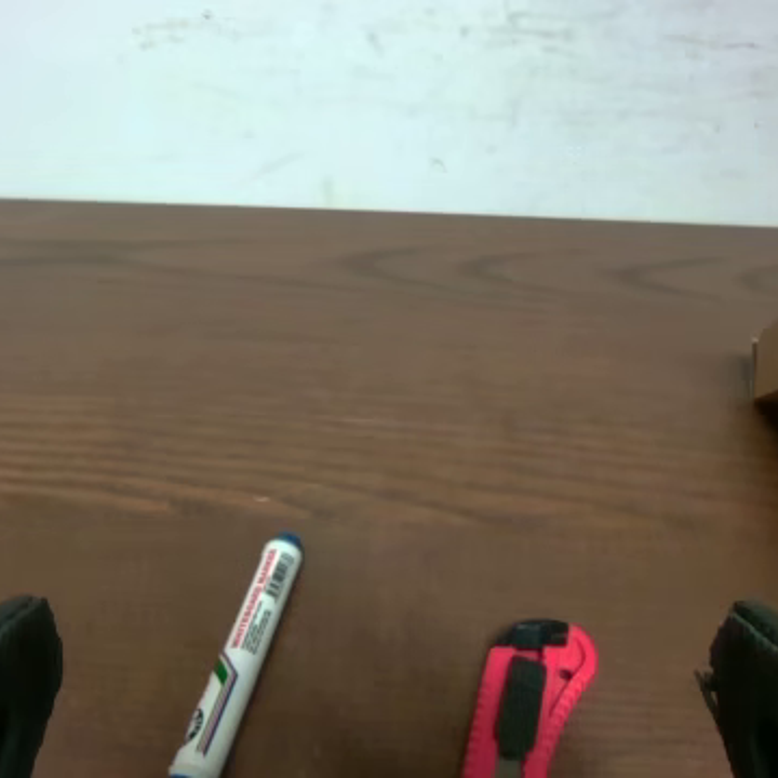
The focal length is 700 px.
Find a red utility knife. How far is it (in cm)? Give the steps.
Pixel: (539, 666)
Edges: (481, 691), (567, 713)
Size in pixels = √((567 − 481)² + (713 − 691)²) = 89 px
Physical size ≈ 2.9 cm
Depth = focal length × physical size / size in pixels = 700 × 2.9 / 89 = 22.8 cm
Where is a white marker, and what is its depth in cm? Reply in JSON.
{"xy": [256, 634], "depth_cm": 24.9}
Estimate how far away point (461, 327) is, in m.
0.447
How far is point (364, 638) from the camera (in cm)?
26.5
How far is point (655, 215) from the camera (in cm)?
57.8
